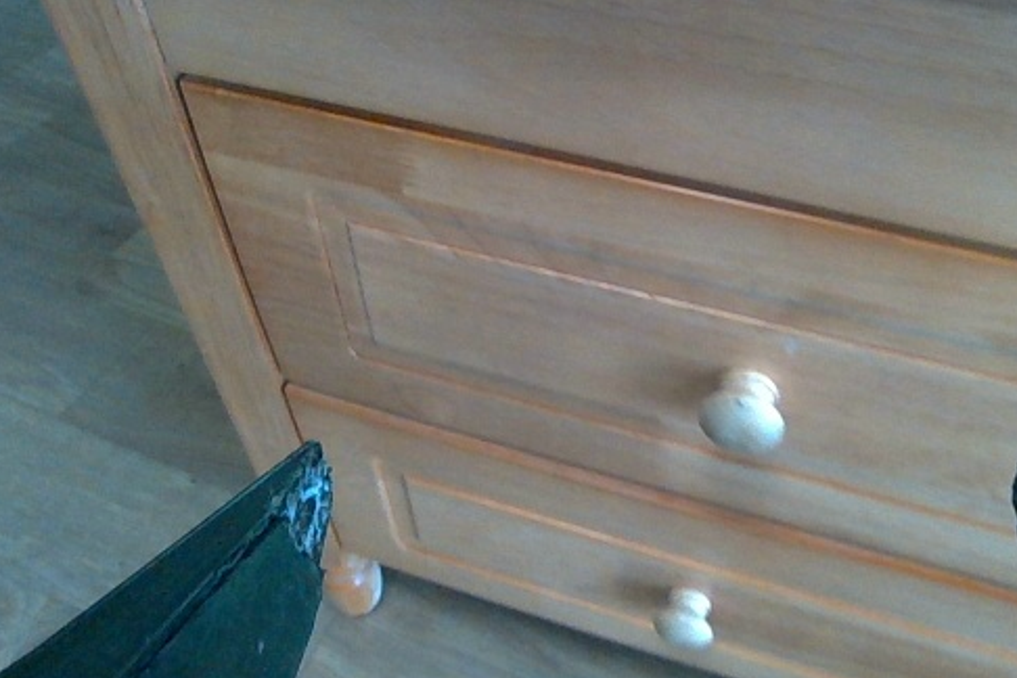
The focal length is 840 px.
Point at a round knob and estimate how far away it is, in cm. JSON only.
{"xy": [741, 417], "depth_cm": 24.4}
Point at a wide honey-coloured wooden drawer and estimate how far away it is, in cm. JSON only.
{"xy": [909, 647], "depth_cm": 34.4}
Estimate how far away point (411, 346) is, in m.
0.30
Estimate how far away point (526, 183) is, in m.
0.23
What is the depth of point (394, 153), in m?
0.24
